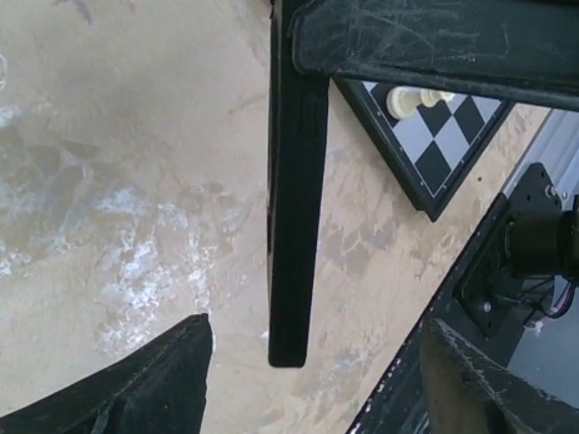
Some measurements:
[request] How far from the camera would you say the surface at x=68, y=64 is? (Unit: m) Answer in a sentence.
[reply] The distance from the camera to the surface at x=68, y=64 is 0.309 m.
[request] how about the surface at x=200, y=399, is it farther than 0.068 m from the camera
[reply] Yes
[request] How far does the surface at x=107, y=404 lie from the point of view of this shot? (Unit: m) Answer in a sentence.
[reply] Along the camera's viewing axis, the surface at x=107, y=404 is 0.087 m out.
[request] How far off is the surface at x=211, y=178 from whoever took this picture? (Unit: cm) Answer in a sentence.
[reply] Relative to the camera, the surface at x=211, y=178 sits at a depth of 35.3 cm.
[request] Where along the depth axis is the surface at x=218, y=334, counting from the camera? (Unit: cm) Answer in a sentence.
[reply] The surface at x=218, y=334 appears at a camera distance of 35.0 cm.
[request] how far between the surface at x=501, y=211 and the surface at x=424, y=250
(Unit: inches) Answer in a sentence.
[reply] Taking depth into account, the surface at x=501, y=211 and the surface at x=424, y=250 are 4.6 in apart.
